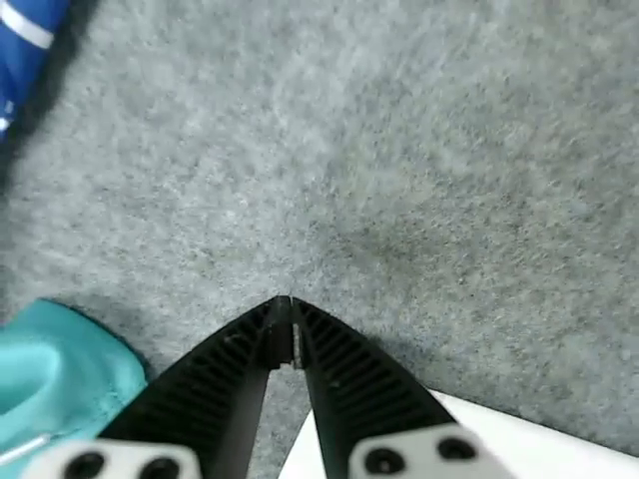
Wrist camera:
Operator: I want to know how far the bunched teal cloth near (x=50, y=370) is from the camera.
Robot: The depth of the bunched teal cloth near (x=50, y=370) is 125 millimetres.
Operator: Tell me how far into the scene the point at (x=179, y=350) sits, measured from the camera.
Robot: The point at (x=179, y=350) lies at roughly 155 millimetres from the camera.
Operator: Distance of the point at (x=625, y=412) from the lens?
Robot: The point at (x=625, y=412) lies at roughly 168 millimetres from the camera.
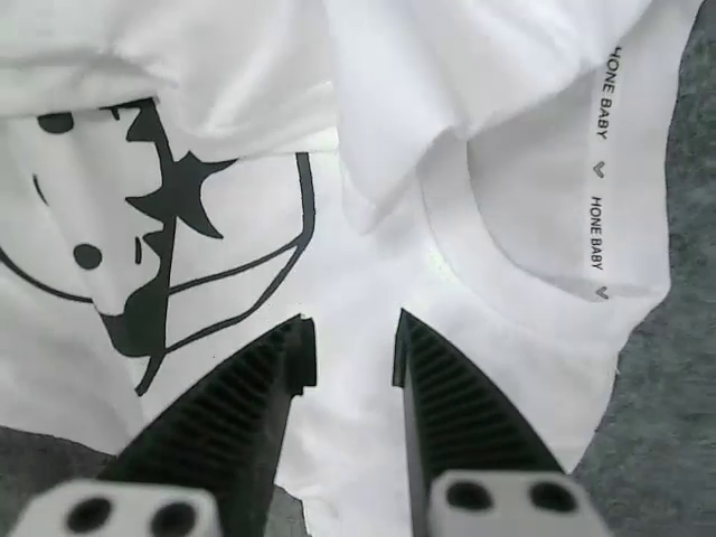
Operator: I want to know how far the collar near (x=525, y=291) is from the camera.
Robot: The depth of the collar near (x=525, y=291) is 192 millimetres.
Operator: Tell me how far into the scene the shirt near (x=224, y=102) sits, measured from the camera.
Robot: The shirt near (x=224, y=102) lies at roughly 161 millimetres from the camera.
Operator: Distance of the point at (x=507, y=446) from the lens?
Robot: The point at (x=507, y=446) lies at roughly 88 millimetres from the camera.
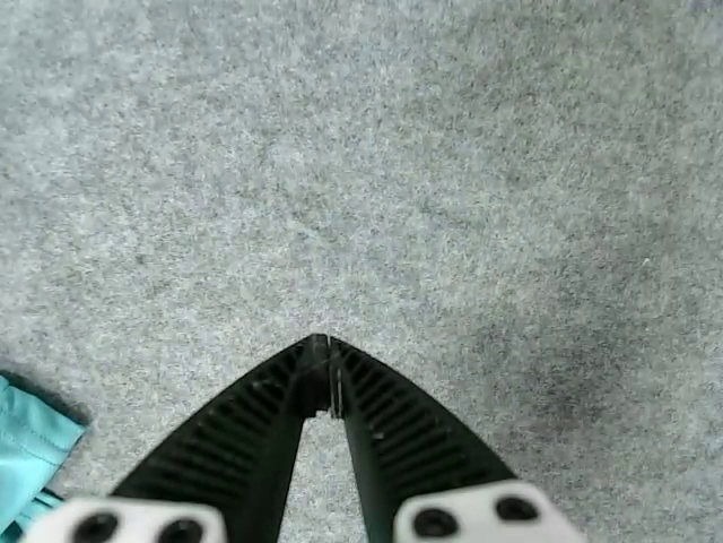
Operator: I want to know how far the teal shirt near (x=28, y=442) is from the camera.
Robot: The depth of the teal shirt near (x=28, y=442) is 216 millimetres.
Operator: Tell me how far into the scene the point at (x=559, y=403) sits, measured from the camera.
Robot: The point at (x=559, y=403) lies at roughly 231 millimetres from the camera.
Operator: Distance of the point at (x=625, y=119) from the lens?
Robot: The point at (x=625, y=119) lies at roughly 191 millimetres from the camera.
